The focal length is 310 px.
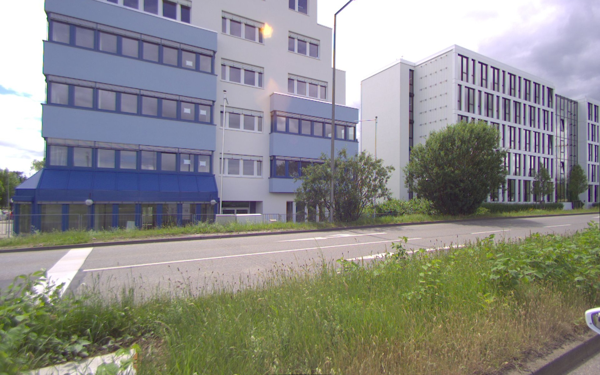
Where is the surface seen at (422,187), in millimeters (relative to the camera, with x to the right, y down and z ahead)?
(7508, -163, 19233)

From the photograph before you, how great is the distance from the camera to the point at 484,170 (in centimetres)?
1906

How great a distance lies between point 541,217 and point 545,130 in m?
38.2

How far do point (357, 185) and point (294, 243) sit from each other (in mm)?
6710

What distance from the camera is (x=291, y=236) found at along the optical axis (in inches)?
416

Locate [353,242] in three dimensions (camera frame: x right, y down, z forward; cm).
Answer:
(155, 153, 926)

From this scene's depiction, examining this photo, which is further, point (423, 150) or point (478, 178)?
point (423, 150)

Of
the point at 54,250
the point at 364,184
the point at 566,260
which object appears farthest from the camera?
the point at 364,184

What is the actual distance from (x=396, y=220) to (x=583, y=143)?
198ft

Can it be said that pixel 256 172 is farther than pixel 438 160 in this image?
Yes

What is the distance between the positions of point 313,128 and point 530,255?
30.6 m

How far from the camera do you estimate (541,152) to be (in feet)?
154

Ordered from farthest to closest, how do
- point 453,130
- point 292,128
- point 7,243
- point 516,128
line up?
1. point 516,128
2. point 292,128
3. point 453,130
4. point 7,243

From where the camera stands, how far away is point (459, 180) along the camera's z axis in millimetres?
17887

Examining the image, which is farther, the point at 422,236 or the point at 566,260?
the point at 422,236

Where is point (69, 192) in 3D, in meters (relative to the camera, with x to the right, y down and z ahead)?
(-13.67, 0.14, 18.05)

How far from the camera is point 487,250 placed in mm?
4474

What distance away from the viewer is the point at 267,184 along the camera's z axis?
26315 millimetres

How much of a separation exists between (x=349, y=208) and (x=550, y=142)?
4948cm

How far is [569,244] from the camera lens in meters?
4.85

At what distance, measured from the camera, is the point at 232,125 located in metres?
25.0

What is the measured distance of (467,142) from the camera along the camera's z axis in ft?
57.8

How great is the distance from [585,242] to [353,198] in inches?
414
